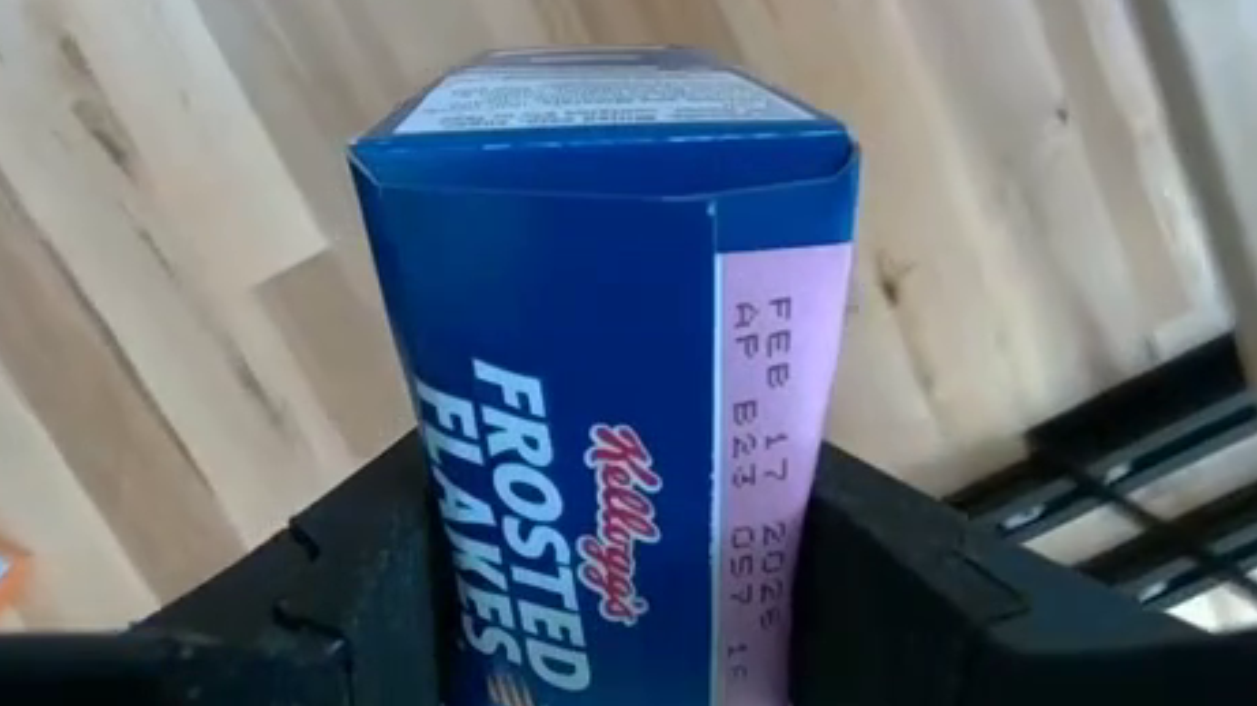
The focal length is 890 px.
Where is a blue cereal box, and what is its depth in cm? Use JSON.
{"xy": [609, 189], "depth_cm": 7.3}
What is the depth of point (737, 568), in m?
0.08
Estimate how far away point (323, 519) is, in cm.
7.6
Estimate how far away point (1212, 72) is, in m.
0.18
